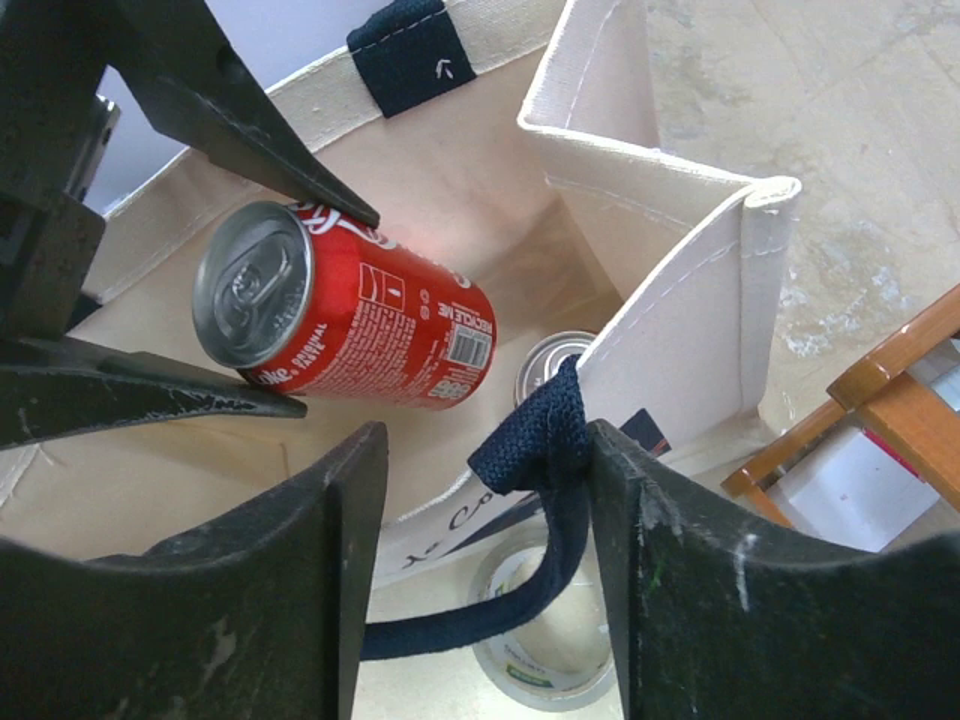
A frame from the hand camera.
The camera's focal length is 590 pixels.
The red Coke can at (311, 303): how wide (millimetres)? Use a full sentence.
The estimated width of the red Coke can at (311, 303) is 59 mm.
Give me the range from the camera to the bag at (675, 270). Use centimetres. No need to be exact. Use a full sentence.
The bag at (675, 270) appears at a camera distance of 14 cm.
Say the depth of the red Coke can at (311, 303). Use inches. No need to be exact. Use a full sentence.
The z-distance from the camera to the red Coke can at (311, 303) is 7 in.
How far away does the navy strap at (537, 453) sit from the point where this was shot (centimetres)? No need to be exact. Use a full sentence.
The range from the camera to the navy strap at (537, 453) is 13 cm.
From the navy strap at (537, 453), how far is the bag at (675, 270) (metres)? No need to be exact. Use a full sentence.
The segment joining the navy strap at (537, 453) and the bag at (675, 270) has a length of 0.05 m.
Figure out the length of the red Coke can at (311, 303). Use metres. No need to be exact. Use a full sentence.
In the real world, the longest dimension of the red Coke can at (311, 303) is about 0.11 m.
